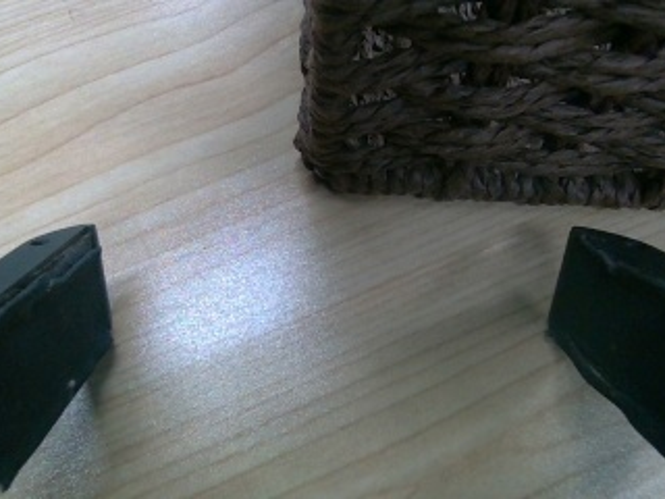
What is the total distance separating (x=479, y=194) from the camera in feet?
0.353

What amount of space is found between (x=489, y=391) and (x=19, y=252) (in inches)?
3.59

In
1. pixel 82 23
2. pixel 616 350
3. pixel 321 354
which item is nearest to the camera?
pixel 616 350

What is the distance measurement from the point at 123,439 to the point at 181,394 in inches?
0.54

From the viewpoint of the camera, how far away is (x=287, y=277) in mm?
100

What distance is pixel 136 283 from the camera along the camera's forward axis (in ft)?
0.317

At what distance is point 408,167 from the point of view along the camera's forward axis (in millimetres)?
105

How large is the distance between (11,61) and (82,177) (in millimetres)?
45

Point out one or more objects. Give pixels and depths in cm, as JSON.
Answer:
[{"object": "basket wall", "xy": [528, 115], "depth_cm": 9.3}]

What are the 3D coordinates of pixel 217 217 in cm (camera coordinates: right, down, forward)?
(-2.7, -0.8, 10.4)

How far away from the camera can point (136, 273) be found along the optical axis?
3.84 inches

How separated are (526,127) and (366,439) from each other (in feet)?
0.234

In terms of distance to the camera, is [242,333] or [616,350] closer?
[616,350]

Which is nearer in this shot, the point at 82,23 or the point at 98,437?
the point at 98,437

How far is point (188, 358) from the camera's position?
9.2 centimetres

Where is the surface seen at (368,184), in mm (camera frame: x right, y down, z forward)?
(8, -15, 106)

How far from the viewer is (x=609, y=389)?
7.6 cm

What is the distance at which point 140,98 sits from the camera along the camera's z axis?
115mm
